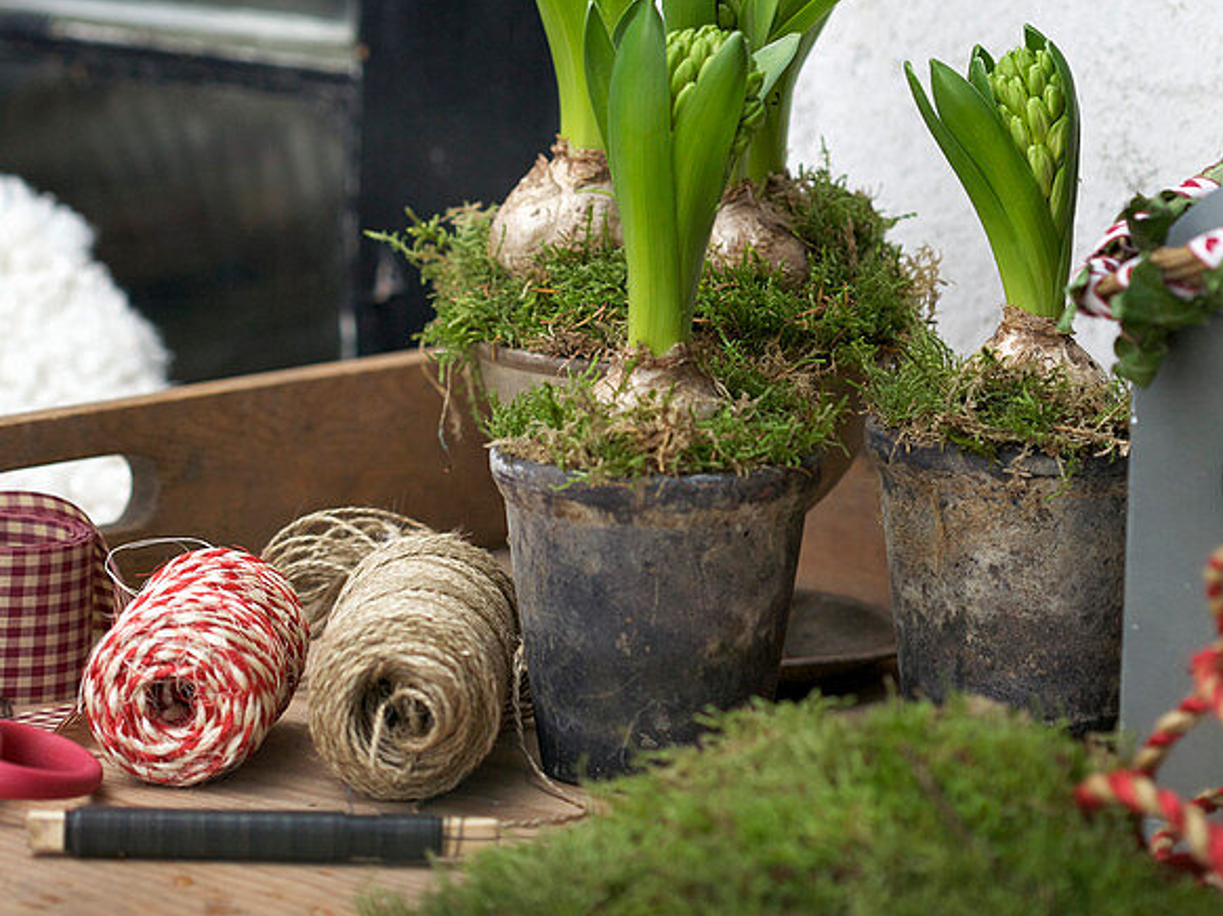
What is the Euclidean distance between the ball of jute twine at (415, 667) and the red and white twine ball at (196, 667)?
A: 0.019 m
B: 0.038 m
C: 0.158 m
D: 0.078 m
D
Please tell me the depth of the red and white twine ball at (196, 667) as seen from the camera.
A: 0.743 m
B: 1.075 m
B
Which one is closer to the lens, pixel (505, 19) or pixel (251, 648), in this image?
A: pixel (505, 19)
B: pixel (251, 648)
B
